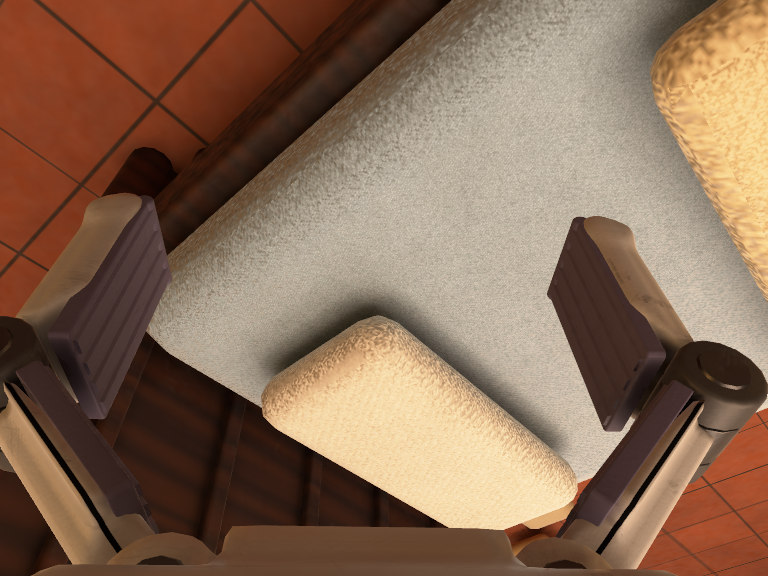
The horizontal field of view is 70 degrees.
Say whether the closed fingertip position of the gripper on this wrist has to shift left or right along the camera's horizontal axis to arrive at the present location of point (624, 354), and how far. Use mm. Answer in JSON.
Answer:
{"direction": "right", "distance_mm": 51}

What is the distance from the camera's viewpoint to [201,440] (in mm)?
927

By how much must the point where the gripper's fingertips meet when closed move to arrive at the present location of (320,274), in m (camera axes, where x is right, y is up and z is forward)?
(-0.082, 0.008, 0.618)

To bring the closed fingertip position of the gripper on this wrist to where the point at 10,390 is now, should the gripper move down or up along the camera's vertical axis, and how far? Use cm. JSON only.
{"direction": "down", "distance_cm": 2.6}

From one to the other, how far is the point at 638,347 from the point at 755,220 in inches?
22.19

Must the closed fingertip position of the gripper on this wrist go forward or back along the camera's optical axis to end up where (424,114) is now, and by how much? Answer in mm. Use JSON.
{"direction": "forward", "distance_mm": 484}

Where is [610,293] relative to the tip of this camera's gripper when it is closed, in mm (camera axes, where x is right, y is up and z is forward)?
(50, -11, -24)

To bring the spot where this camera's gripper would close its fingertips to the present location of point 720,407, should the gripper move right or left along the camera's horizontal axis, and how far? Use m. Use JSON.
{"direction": "right", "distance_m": 0.060}

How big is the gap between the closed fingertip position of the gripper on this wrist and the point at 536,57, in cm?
52.0

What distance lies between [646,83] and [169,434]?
825 mm

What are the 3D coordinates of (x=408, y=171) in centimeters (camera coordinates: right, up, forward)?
(2.9, 13.8, 65.4)

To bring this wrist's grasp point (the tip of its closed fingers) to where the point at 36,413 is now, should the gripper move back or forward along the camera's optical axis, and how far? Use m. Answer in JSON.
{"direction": "back", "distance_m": 0.055}

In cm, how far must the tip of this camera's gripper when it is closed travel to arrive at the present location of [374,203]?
55.4

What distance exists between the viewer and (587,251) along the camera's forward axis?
0.123 m

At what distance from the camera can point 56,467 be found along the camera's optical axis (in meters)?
0.075

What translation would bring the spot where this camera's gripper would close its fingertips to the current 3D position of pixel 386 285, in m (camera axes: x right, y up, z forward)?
(0.008, -0.007, 0.634)

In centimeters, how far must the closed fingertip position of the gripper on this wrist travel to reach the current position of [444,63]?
53.0

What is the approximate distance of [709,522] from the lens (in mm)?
2465

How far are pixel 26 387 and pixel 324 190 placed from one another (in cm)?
61.7

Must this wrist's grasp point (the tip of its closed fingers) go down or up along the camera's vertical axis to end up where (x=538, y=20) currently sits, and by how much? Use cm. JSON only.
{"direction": "up", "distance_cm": 25.9}
